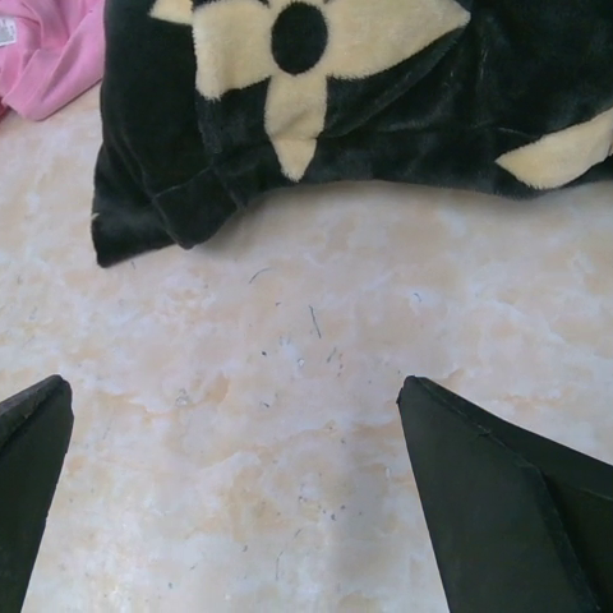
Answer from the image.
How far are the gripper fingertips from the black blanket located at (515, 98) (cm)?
22.0 cm

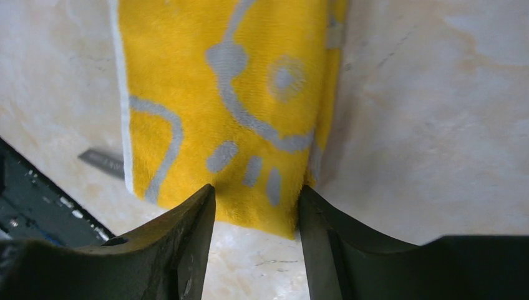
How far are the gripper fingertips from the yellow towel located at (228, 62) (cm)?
6.8 cm

